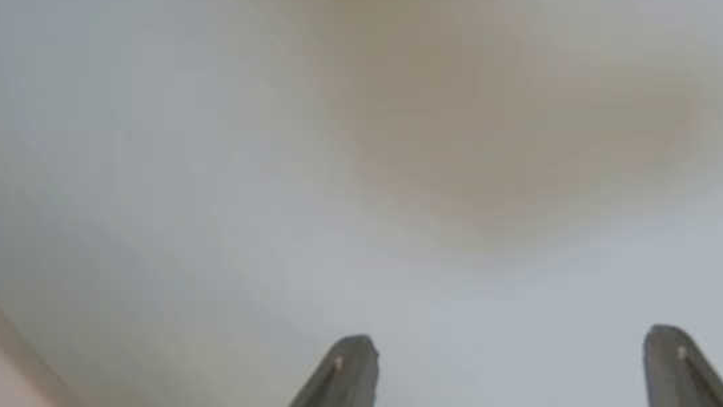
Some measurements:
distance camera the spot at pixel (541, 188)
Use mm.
199 mm
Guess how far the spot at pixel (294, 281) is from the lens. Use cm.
22.2 cm
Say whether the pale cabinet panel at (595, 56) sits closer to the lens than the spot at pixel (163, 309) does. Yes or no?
yes
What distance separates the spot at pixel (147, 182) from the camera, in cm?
20.5 cm
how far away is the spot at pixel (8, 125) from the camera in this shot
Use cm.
19.8 cm
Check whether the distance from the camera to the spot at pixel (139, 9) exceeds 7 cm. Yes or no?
yes
